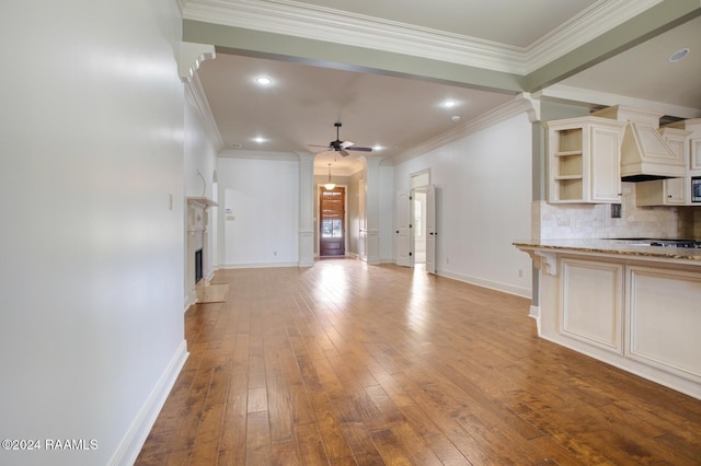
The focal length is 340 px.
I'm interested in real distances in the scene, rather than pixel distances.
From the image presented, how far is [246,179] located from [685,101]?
8.16 m

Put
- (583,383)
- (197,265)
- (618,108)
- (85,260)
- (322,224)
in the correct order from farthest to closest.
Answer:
(322,224) > (197,265) > (618,108) > (583,383) > (85,260)

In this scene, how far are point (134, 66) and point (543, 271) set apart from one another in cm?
362

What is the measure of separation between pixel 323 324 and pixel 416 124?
423 centimetres

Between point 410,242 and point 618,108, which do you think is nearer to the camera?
point 618,108

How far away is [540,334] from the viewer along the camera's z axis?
3336mm

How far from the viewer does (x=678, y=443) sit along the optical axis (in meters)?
1.71

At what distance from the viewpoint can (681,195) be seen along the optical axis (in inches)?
171

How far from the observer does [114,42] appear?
1.42m

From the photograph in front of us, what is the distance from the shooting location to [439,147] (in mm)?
7328

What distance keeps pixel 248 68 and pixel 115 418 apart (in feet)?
12.4

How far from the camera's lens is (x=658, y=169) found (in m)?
3.97

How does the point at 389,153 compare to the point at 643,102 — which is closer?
the point at 643,102

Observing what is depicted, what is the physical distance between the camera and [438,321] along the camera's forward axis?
3850 mm

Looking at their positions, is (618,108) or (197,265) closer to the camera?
(618,108)

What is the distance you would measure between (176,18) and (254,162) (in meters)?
6.06

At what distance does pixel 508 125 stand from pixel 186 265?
5217 mm

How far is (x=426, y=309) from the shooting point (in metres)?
4.40

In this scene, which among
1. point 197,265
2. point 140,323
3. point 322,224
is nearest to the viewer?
point 140,323

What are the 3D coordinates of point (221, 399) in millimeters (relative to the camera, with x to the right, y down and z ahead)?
(-815, 1058, 2125)

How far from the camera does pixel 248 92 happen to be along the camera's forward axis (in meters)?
4.75

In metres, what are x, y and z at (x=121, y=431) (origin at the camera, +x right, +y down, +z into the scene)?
(-1.00, 0.86, 1.46)

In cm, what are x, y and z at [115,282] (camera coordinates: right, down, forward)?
(-99, 21, 142)
